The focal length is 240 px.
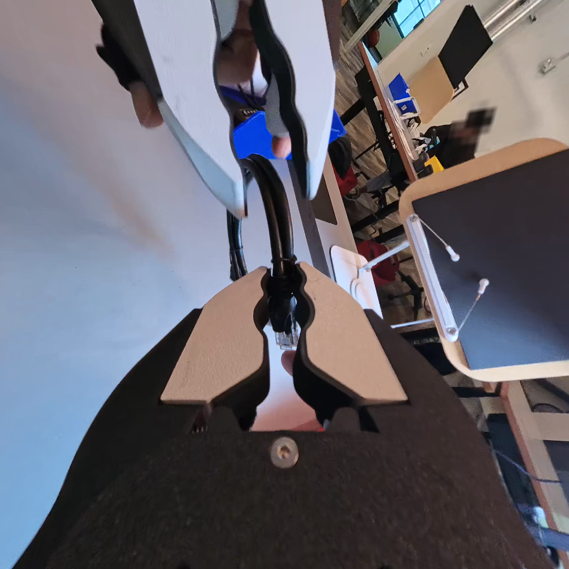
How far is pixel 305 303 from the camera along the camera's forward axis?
9.8cm

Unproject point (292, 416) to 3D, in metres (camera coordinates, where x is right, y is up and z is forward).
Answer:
(0.011, -0.171, 0.309)

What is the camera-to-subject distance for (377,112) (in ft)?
5.777

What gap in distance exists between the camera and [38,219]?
195mm

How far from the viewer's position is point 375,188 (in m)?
2.407

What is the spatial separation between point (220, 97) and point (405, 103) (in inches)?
97.20

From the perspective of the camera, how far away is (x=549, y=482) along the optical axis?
1233 mm

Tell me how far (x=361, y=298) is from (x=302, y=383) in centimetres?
46.5

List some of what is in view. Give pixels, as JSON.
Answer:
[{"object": "cable", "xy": [278, 221]}]

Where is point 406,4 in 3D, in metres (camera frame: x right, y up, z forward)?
(2.088, 4.808, 4.096)

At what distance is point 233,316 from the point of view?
91mm

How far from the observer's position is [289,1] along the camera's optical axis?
0.314 ft

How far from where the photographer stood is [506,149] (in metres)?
0.381

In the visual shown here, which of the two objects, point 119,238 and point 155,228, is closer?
point 119,238

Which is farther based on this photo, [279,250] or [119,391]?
[279,250]

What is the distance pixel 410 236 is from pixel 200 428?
445 mm

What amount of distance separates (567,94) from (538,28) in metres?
1.054

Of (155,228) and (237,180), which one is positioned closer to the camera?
(237,180)
